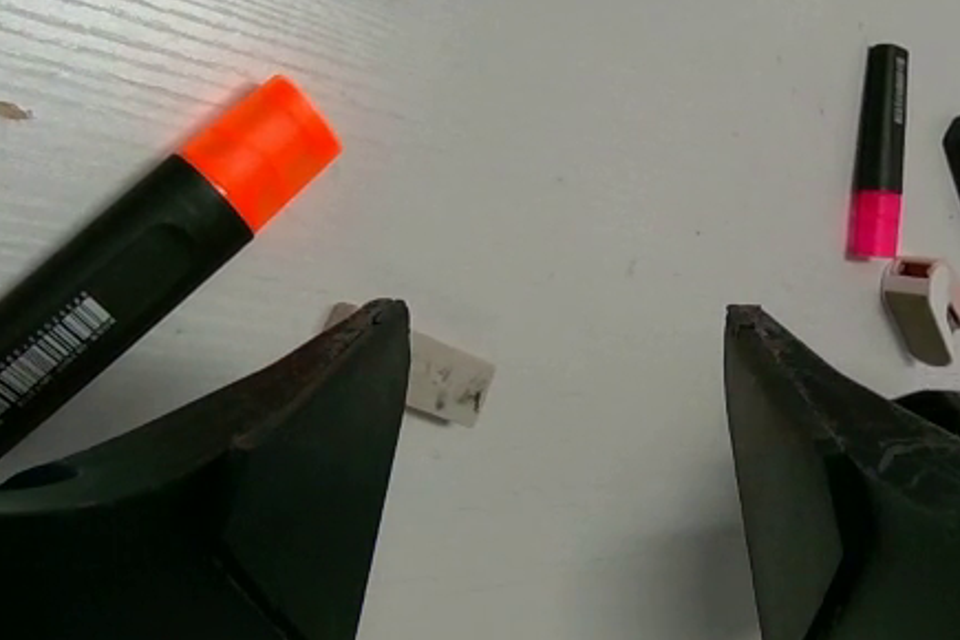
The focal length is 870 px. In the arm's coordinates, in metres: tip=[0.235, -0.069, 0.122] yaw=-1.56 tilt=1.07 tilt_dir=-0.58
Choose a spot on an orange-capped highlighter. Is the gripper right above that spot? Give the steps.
Orange-capped highlighter: at (60, 327)
Where the gripper would land: (273, 268)
Offset right in the image ~ -0.053 m
Offset up in the image ~ -0.007 m
Image right, in the arm's axes = (cos(yaw), sin(yaw)) = (cos(-1.56), sin(-1.56)) = (0.011, -1.000)
Image up, in the arm's axes = (-sin(yaw), cos(yaw)) = (1.000, 0.011)
Move = offset right * image right + offset up * image up = -0.053 * (0.011, -1.000) + (-0.007) * (1.000, 0.011) = (-0.008, 0.053) m
Target = tip + move = (0.235, -0.069) + (-0.008, 0.053) = (0.227, -0.016) m
Length of the move = sqrt((-0.008)**2 + 0.053**2) = 0.054 m
Lined up (within 0.02 m)? 0.054 >= 0.02, so no
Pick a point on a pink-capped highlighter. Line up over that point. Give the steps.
Pink-capped highlighter: at (879, 182)
Where the gripper would land: (273, 268)
Offset right in the image ~ 0.295 m
Offset up in the image ~ 0.021 m
Image right, in the arm's axes = (cos(yaw), sin(yaw)) = (cos(-1.56), sin(-1.56)) = (0.011, -1.000)
Image up, in the arm's axes = (-sin(yaw), cos(yaw)) = (1.000, 0.011)
Move = offset right * image right + offset up * image up = 0.295 * (0.011, -1.000) + 0.021 * (1.000, 0.011) = (0.024, -0.295) m
Target = tip + move = (0.235, -0.069) + (0.024, -0.295) = (0.259, -0.364) m
Length of the move = sqrt(0.024**2 + (-0.295)**2) = 0.296 m
Lined up already (within 0.02 m)? 0.296 >= 0.02, so no
